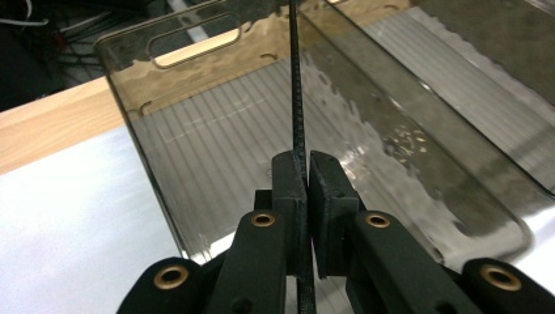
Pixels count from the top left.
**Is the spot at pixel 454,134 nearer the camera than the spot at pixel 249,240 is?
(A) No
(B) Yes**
A

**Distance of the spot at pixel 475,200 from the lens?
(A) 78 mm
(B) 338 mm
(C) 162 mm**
C

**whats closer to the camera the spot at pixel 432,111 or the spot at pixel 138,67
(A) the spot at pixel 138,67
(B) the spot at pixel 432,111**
B

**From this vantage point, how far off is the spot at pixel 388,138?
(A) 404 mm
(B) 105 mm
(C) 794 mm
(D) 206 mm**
D

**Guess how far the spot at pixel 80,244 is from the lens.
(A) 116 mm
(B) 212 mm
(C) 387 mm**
B

